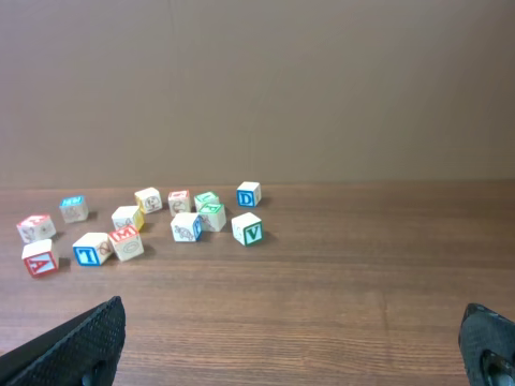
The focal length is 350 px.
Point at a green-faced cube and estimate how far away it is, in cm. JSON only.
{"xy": [247, 224], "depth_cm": 45.2}
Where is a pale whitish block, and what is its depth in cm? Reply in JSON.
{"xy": [34, 228], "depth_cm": 48.0}
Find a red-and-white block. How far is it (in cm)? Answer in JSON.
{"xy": [40, 257], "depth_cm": 41.6}
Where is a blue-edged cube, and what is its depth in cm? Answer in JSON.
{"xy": [249, 196], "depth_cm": 54.9}
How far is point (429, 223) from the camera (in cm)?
48.5
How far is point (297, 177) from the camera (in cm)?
63.1
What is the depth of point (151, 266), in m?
0.427
